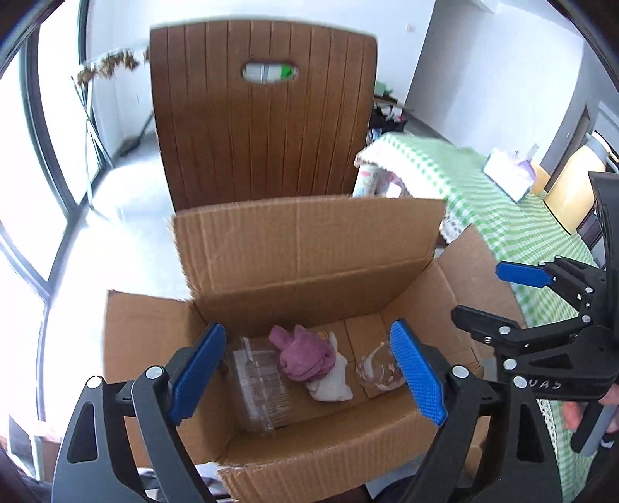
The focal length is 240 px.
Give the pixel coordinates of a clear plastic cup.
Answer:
(377, 373)

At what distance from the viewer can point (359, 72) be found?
32.3 centimetres

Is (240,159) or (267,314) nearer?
(267,314)

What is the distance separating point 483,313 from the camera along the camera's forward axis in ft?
0.392

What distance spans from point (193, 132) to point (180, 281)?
80.5cm

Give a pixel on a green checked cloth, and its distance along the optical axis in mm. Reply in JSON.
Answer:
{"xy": [484, 201], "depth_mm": 258}

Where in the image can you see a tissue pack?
[509, 172]

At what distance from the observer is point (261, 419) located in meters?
0.219

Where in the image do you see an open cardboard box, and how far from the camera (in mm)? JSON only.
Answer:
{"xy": [310, 248], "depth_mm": 226}

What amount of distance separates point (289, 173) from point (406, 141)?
0.724 feet

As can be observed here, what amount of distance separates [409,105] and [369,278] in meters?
4.314

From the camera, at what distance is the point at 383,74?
6.003ft

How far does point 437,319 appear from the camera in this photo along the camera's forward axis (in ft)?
0.943

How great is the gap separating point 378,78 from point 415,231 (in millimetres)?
2531

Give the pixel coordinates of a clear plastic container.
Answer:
(259, 387)

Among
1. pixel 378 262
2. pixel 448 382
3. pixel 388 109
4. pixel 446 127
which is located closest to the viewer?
pixel 448 382

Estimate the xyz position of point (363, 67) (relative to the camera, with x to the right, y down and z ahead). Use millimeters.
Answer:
(102, -348, 317)

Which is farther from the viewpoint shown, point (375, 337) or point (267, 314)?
point (375, 337)

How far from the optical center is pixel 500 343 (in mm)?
93

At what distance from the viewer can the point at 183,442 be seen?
124 mm

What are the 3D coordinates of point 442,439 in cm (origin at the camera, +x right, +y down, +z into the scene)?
(3.5, 4.7, 4.1)

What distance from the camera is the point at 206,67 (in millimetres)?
248

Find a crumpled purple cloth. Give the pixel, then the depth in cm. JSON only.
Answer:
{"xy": [306, 354], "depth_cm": 27.5}
